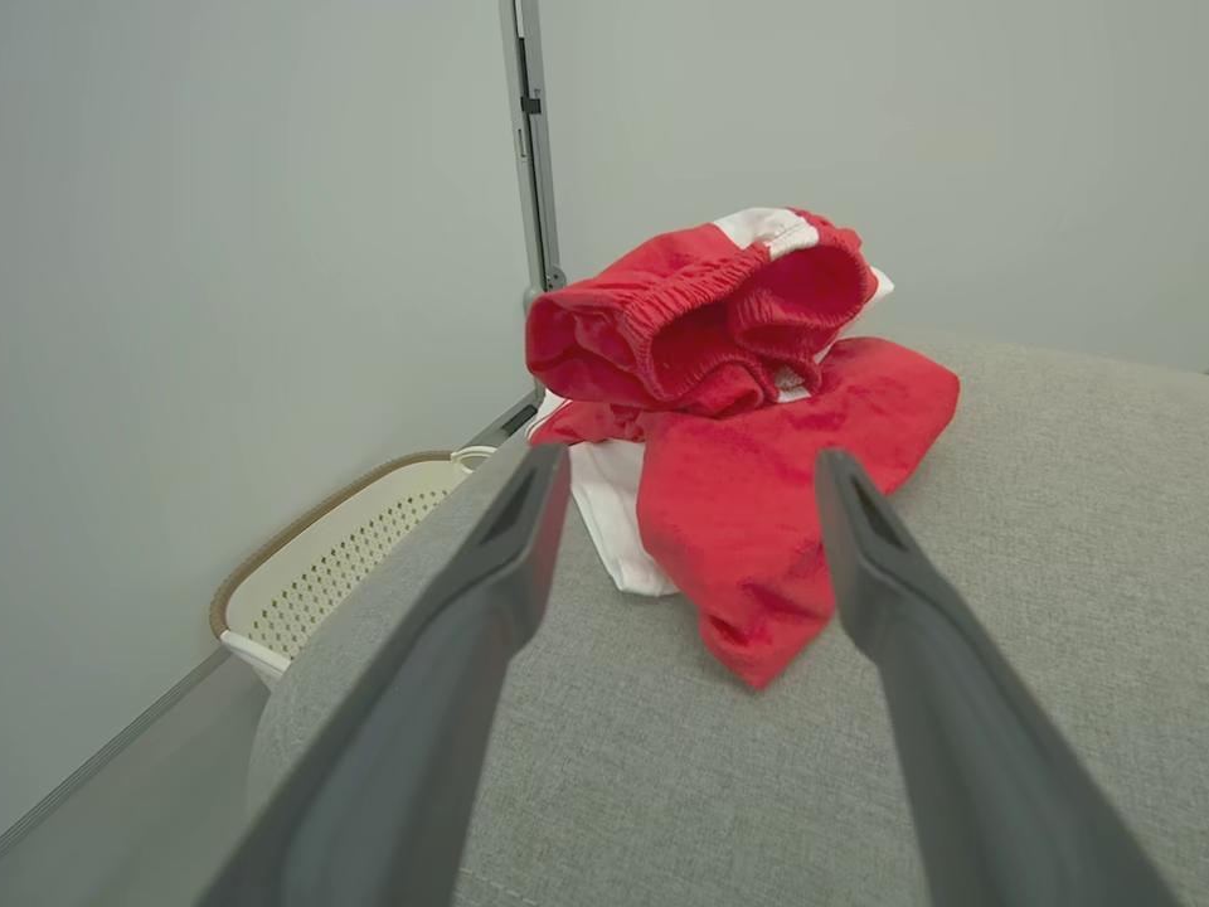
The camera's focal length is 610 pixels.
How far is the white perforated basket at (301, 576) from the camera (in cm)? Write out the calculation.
Real size ≈ 26.6 cm
Endpoints: (232, 651), (417, 453)
Size in pixels = √((417 − 232)² + (651 − 453)²) = 271 px
Depth = focal length × real size / size in pixels = 610 × 26.6 / 271 = 59.9 cm
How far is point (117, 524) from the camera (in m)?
0.473
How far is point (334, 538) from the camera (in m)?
0.652
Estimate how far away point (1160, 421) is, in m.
0.380
